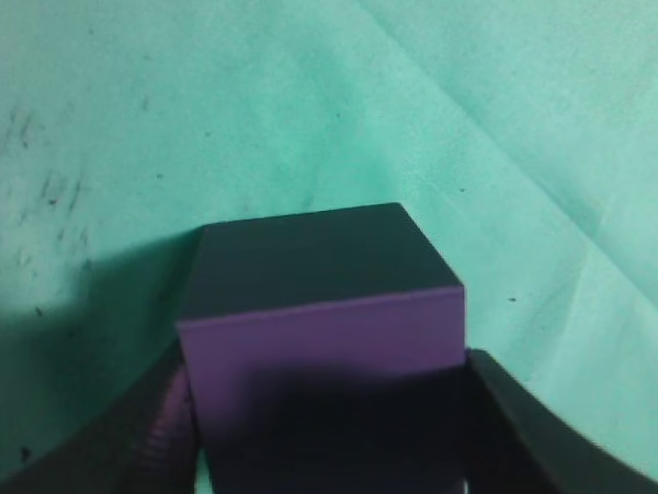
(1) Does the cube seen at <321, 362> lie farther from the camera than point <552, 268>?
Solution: no
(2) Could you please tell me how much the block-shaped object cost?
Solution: I'm sorry, but I can't tell its price from the photo.
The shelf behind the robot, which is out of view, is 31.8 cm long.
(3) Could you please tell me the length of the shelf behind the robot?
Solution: The shelf behind the robot is 31.8 cm long.
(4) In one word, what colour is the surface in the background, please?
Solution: Green
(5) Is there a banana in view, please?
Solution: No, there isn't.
